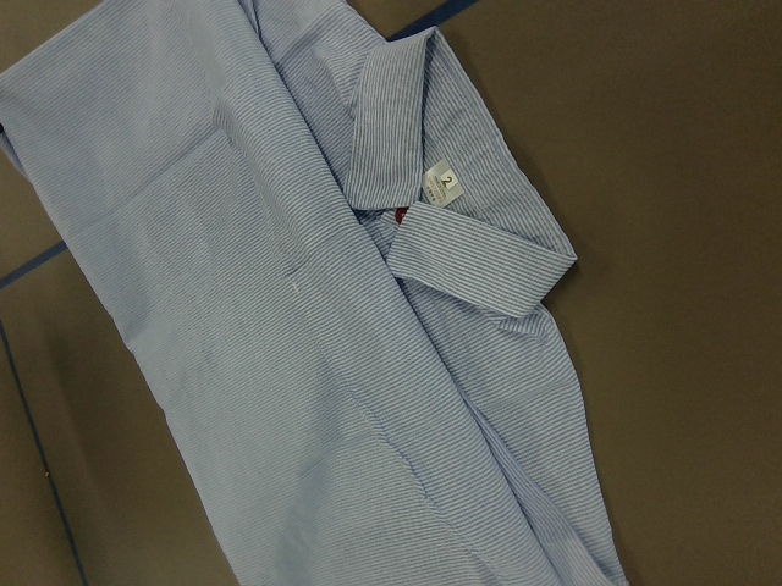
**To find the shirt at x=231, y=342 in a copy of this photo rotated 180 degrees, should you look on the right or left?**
right

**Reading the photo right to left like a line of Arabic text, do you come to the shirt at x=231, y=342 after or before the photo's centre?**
after

